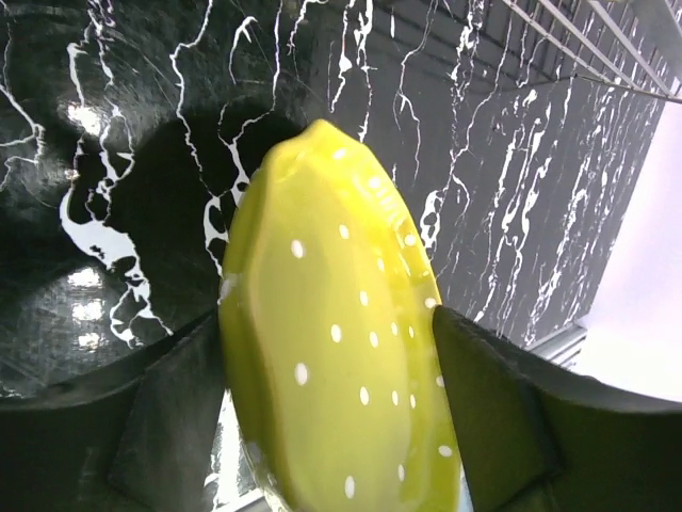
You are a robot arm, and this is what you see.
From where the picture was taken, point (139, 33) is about 146 mm away.
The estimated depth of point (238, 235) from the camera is 136 mm.
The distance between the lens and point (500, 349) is 100 mm.
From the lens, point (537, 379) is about 80 mm away.
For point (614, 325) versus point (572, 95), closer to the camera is point (572, 95).
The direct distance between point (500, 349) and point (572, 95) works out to 405 mm.
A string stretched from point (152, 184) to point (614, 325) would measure 815 mm.
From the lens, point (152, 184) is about 166 mm away.
